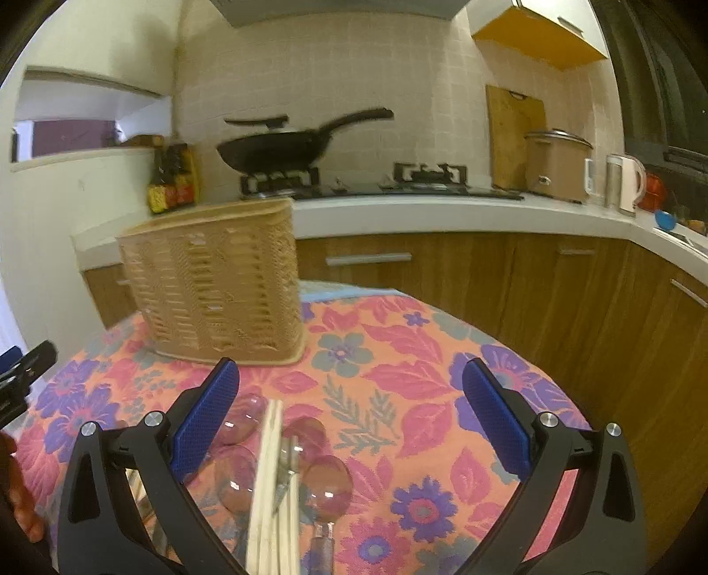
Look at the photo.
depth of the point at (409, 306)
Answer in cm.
Maybe 33.8cm.

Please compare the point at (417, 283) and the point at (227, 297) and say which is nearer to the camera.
That's the point at (227, 297).

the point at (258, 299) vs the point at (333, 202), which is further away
The more distant is the point at (333, 202).

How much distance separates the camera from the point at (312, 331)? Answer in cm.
30.0cm.

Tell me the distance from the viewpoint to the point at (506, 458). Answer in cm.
6.2cm.

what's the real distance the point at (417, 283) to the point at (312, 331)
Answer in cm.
Looks like 26.3cm.

